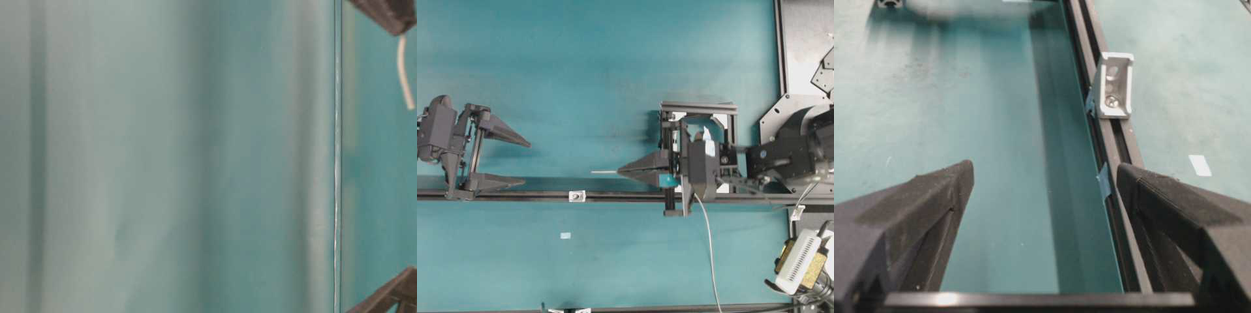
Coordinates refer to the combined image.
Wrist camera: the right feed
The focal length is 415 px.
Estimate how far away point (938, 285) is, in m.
0.129
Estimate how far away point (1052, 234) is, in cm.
23.0
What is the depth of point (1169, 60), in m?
0.357
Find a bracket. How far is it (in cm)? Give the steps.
Position in the image: (1115, 87)
Edge pixels: (1109, 118), (1112, 52)
Apparent size = sqrt((1112 - 1109)**2 + (118 - 52)**2) = 66 px
Physical size ~ 3.8 cm
Depth = focal length * physical size / apparent size = 415 * 3.8 / 66 = 23.9 cm
